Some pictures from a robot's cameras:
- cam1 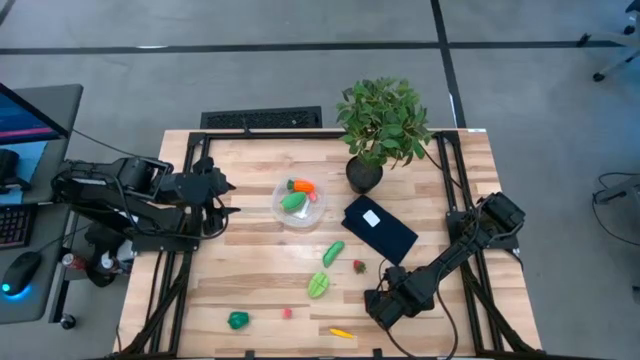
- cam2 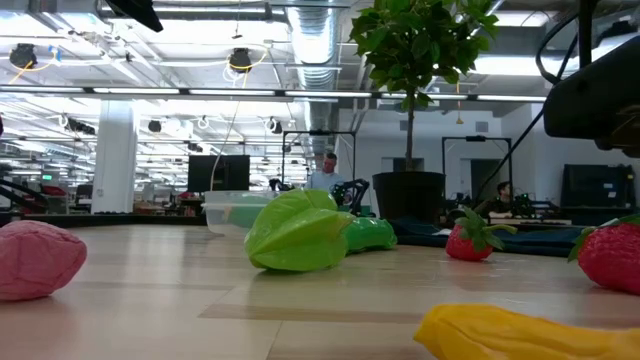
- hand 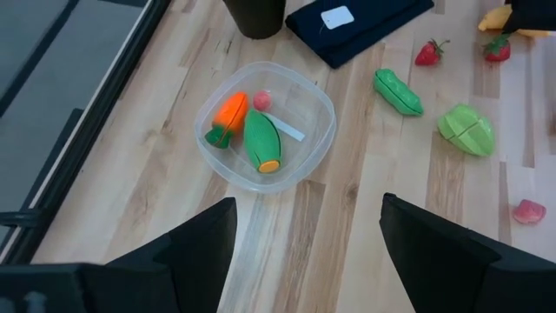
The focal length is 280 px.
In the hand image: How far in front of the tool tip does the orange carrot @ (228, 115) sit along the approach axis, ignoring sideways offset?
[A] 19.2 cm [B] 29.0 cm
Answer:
B
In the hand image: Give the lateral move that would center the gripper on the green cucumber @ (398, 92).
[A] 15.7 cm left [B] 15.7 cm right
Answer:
B
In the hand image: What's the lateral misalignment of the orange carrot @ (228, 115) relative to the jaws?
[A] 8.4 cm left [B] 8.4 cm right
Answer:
A
